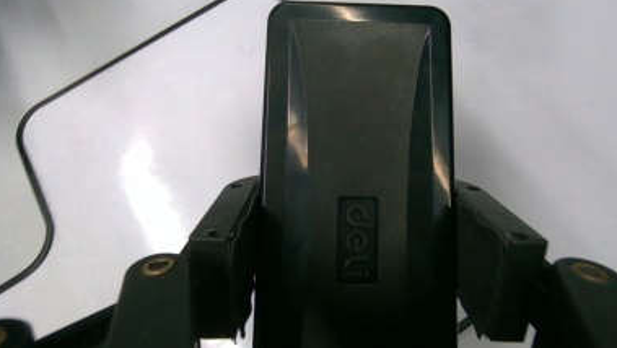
Q: How much farther away does the surface at <56, 174> sit than the surface at <360, 178> (centimetres)?
A: 10.2 cm
Q: How much farther away does the surface at <41, 280> sit than the surface at <428, 283> (centimetres)?
A: 9.0 cm
Q: How much farther away does the surface at <546, 15> sit than the surface at <355, 225> (centimetres)?
A: 10.4 cm
